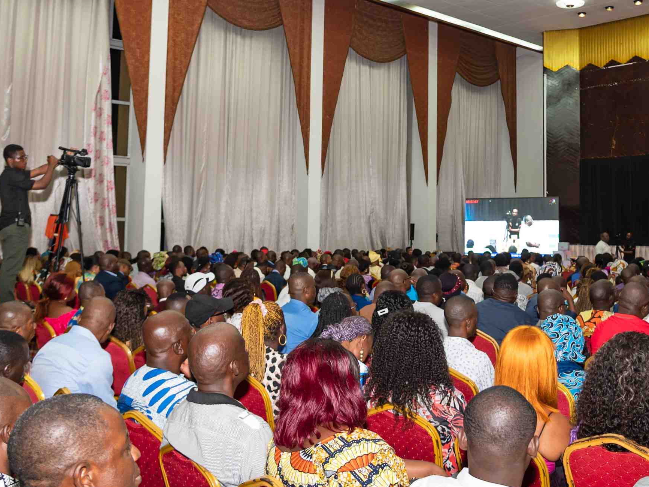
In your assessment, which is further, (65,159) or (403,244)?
(403,244)

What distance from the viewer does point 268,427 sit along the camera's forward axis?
235 centimetres

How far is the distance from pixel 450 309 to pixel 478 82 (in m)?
14.5

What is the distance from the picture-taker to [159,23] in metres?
12.5

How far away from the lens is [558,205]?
575 inches

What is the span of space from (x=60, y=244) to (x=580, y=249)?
12.7 metres

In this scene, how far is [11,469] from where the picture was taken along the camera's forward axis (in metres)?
1.55

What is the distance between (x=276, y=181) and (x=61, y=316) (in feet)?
32.2

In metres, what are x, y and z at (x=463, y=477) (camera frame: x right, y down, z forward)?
(0.33, 0.56, 1.72)

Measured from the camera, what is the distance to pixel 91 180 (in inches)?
487

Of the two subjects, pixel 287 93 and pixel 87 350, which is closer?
pixel 87 350

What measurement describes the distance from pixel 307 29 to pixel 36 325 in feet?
35.1

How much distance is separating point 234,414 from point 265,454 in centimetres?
17

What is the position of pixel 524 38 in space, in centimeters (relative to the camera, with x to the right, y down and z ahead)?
(493, -507, 1780)

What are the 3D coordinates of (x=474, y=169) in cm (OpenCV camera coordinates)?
(367, -180, 1768)

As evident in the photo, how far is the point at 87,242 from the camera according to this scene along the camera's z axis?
1223cm

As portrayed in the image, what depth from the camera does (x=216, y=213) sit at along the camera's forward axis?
13691mm

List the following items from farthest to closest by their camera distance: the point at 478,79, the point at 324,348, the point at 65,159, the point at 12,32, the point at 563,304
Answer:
1. the point at 478,79
2. the point at 12,32
3. the point at 65,159
4. the point at 563,304
5. the point at 324,348

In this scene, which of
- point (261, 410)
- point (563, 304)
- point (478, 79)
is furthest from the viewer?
point (478, 79)

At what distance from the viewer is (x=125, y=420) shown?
2.67 metres

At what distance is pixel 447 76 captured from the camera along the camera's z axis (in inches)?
651

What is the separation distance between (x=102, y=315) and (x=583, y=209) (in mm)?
15449
